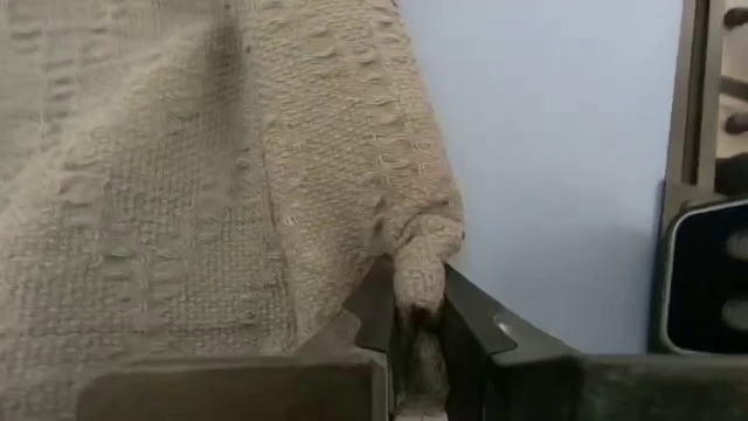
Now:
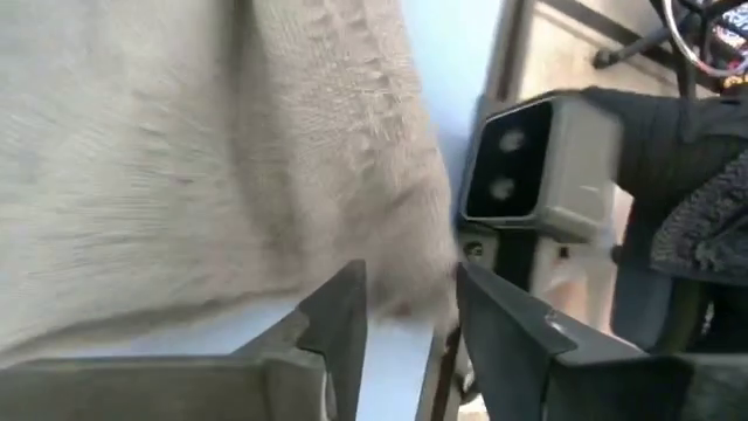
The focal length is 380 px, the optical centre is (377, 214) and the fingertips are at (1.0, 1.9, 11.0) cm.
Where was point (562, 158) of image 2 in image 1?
out of view
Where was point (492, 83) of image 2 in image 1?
[676, 160]
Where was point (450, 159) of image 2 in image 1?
[630, 260]
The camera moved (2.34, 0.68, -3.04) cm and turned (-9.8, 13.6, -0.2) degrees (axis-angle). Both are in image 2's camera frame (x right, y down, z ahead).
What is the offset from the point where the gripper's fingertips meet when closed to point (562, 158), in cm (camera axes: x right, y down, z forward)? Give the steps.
Match in image 1: out of view, so can't triangulate
Estimated depth ≈ 11.6 cm
Right of the camera = (x − centre x) × depth / focal length = (562 − 377) × 11.6 / 380 = 5.6 cm
Down from the camera = (y − centre y) × depth / focal length = (158 − 214) × 11.6 / 380 = -1.7 cm
Offset = (right, down, depth) − fingertips = (5.6, -1.7, 11.6) − (1.0, 1.9, 11.0) = (4.6, -3.6, 0.6) cm
Between the fingers? no
